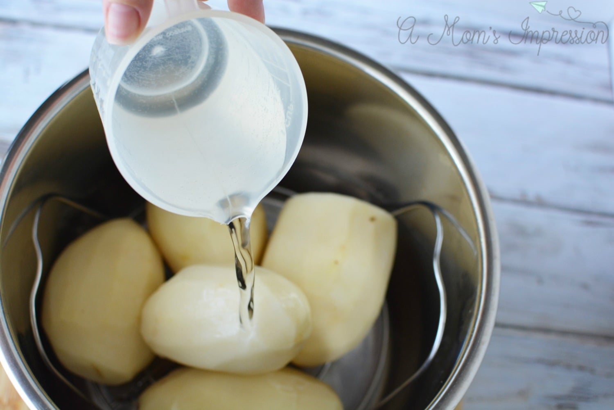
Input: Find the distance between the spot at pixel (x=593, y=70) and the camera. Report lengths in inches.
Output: 18.3 inches from the camera.
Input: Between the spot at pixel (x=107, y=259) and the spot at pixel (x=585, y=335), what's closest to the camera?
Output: Closer: the spot at pixel (x=107, y=259)
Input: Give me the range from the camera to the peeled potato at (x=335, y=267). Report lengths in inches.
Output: I'd say 14.1 inches.
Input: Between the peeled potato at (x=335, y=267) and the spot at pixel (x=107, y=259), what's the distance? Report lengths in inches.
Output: Roughly 4.5 inches in a straight line.
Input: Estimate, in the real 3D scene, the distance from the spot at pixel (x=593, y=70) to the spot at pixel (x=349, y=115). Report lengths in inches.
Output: My estimate is 7.4 inches.
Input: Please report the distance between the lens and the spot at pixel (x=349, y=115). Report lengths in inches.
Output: It's roughly 15.0 inches from the lens.
